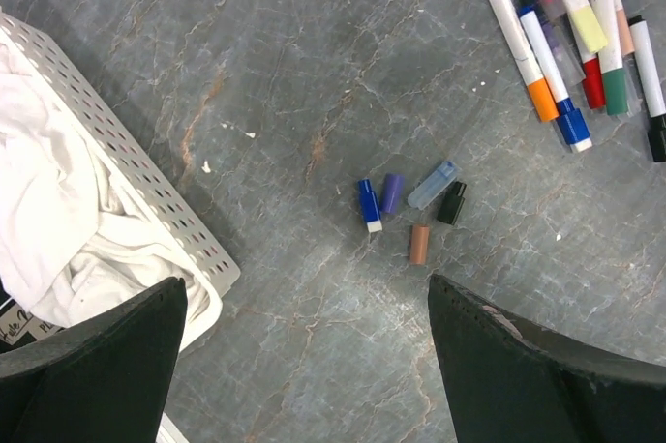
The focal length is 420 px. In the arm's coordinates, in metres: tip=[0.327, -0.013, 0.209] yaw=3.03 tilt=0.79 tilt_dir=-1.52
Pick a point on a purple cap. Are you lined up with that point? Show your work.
Purple cap: pixel (393, 183)
Where the gripper would land if lowered straight down: (348, 230)
Offset right in the image ≈ 0.036 m
Offset up in the image ≈ 0.038 m
Image right, in the arm's axes = (cos(yaw), sin(yaw)) = (cos(3.03), sin(3.03)) = (-0.994, 0.111)
Image up, in the arm's axes = (-sin(yaw), cos(yaw)) = (-0.111, -0.994)
Move = offset right × image right + offset up × image up = 0.036 × (-0.994, 0.111) + 0.038 × (-0.111, -0.994) = (-0.040, -0.034) m
Goal = tip + move = (0.327, -0.013) + (-0.040, -0.034) = (0.287, -0.047) m
Distance to move = √((-0.040)² + (-0.034)²) = 0.052 m
Lined up (within 0.02 m)? 0.052 ≥ 0.02, so no
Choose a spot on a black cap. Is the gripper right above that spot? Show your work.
Black cap: pixel (664, 137)
Where the gripper would land if lowered straight down: (348, 230)
Offset right in the image ≈ 0.225 m
Offset up in the image ≈ 0.068 m
Image right, in the arm's axes = (cos(yaw), sin(yaw)) = (cos(3.03), sin(3.03)) = (-0.994, 0.111)
Image up, in the arm's axes = (-sin(yaw), cos(yaw)) = (-0.111, -0.994)
Move = offset right × image right + offset up × image up = 0.225 × (-0.994, 0.111) + 0.068 × (-0.111, -0.994) = (-0.231, -0.043) m
Goal = tip + move = (0.327, -0.013) + (-0.231, -0.043) = (0.096, -0.056) m
Distance to move = √((-0.231)² + (-0.043)²) = 0.235 m
Lined up (within 0.02 m)? 0.235 ≥ 0.02, so no
